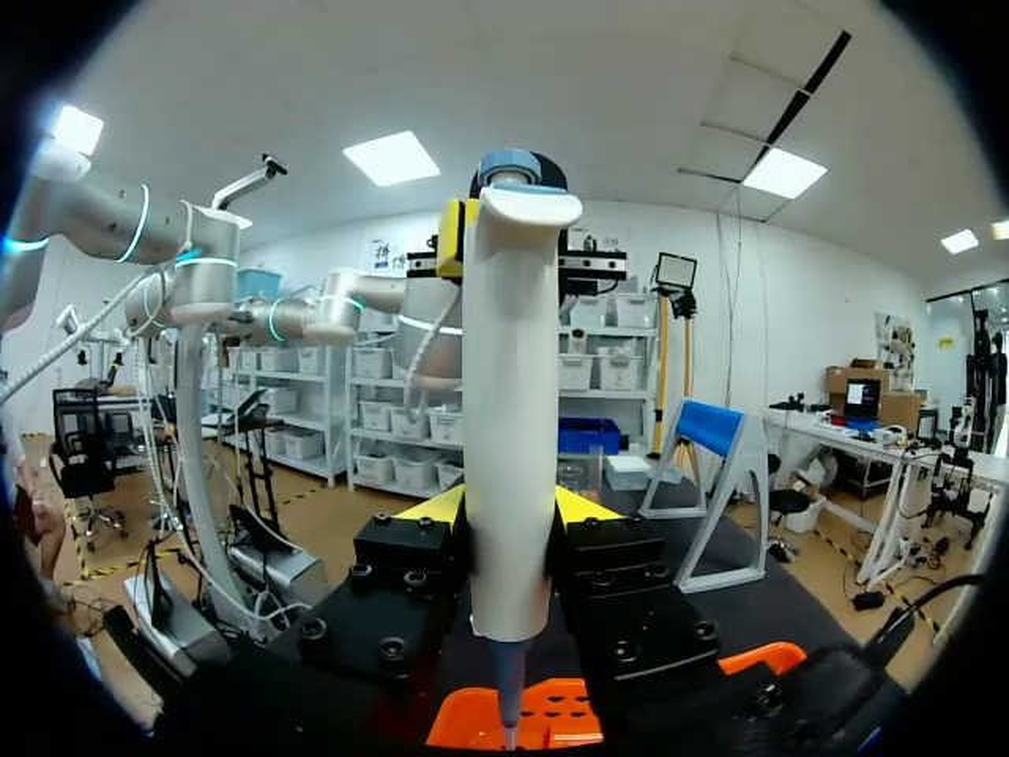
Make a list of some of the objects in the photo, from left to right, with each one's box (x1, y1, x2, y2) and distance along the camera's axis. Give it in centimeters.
- white storage bin: [260, 349, 298, 372], 265.1 cm
- white storage bin: [263, 386, 298, 415], 273.3 cm
- white storage bin: [284, 429, 323, 461], 264.0 cm
- white storage bin: [353, 347, 393, 378], 246.2 cm
- white storage bin: [355, 454, 394, 484], 239.0 cm
- white storage bin: [359, 401, 393, 432], 248.2 cm
- white storage bin: [391, 407, 430, 440], 233.7 cm
- white storage bin: [393, 457, 437, 490], 235.7 cm
- white storage bin: [429, 410, 464, 446], 221.3 cm
- white storage bin: [435, 462, 464, 490], 232.1 cm
- white storage bin: [558, 353, 593, 391], 211.1 cm
- blue plastic bin: [558, 418, 621, 454], 210.1 cm
- white storage bin: [569, 295, 609, 333], 221.3 cm
- white storage bin: [599, 355, 640, 391], 212.1 cm
- white storage bin: [612, 293, 656, 328], 212.3 cm

